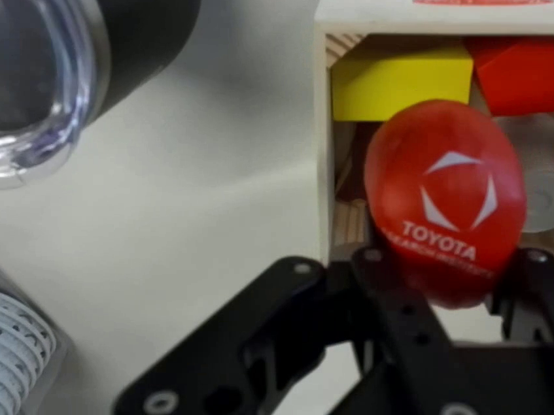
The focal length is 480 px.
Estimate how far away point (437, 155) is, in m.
0.128
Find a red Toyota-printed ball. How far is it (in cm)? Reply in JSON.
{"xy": [445, 190], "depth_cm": 12.6}
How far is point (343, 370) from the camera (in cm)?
37.3
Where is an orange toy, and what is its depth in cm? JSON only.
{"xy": [518, 70], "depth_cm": 18.6}
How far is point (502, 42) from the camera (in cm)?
18.5
